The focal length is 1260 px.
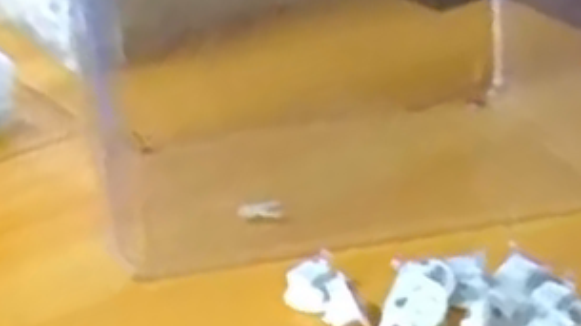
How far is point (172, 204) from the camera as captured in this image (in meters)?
0.749

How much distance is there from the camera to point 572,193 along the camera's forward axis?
29.01 inches

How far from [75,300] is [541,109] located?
1.112 feet

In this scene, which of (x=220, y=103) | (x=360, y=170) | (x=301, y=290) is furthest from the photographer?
(x=220, y=103)

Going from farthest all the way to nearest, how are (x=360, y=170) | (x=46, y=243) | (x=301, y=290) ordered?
(x=360, y=170)
(x=46, y=243)
(x=301, y=290)

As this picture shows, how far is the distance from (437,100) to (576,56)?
102 mm

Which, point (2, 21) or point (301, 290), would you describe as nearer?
point (301, 290)

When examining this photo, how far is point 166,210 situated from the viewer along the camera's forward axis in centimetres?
74.2

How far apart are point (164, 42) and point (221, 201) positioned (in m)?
0.236

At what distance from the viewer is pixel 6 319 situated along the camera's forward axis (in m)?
0.667

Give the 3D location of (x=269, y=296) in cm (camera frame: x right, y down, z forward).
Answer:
(-1.1, 7.0, 66.3)

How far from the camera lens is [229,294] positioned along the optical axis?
67.0cm

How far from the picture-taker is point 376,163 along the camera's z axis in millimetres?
815

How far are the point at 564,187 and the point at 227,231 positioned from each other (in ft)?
0.644

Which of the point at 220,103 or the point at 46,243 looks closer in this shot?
the point at 46,243

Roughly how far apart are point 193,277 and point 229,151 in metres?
0.156

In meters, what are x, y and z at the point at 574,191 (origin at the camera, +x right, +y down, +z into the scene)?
(0.163, 0.016, 0.738)

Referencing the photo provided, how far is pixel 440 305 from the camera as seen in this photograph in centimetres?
62.3

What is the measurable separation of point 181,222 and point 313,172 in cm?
10.9

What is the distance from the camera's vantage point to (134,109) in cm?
98.8

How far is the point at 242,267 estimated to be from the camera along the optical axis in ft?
2.248

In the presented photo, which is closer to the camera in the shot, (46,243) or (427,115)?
(46,243)

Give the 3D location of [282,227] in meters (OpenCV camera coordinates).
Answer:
(-0.005, 0.037, 0.722)
